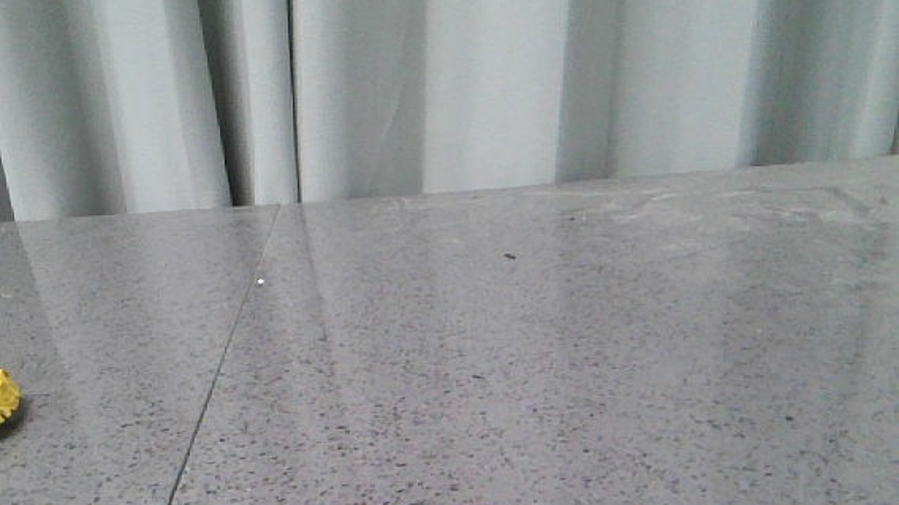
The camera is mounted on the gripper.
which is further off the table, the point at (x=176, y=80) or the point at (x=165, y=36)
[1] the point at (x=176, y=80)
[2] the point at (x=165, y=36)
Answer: [2] the point at (x=165, y=36)
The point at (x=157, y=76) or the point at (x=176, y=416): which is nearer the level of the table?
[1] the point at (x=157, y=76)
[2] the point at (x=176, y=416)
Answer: [2] the point at (x=176, y=416)
